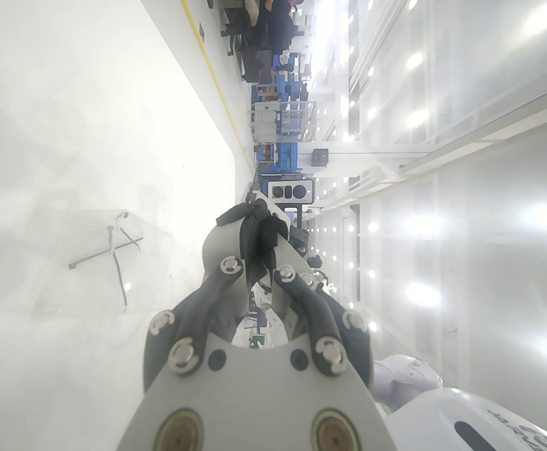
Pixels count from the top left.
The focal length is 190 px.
| depth reading for pixel (270, 44) | 2.59 m |
| how much farther pixel (233, 128) is than pixel (148, 294) | 2.90 m |
| line length pixel (148, 294) to pixel (233, 128) | 3.37 m |
| camera-to-pixel (172, 96) distance | 0.33 m |
| distance from camera to pixel (201, 240) | 0.46 m |
| pixel (267, 95) camera distance | 4.72 m |
| camera depth of pixel (355, 165) | 5.03 m |
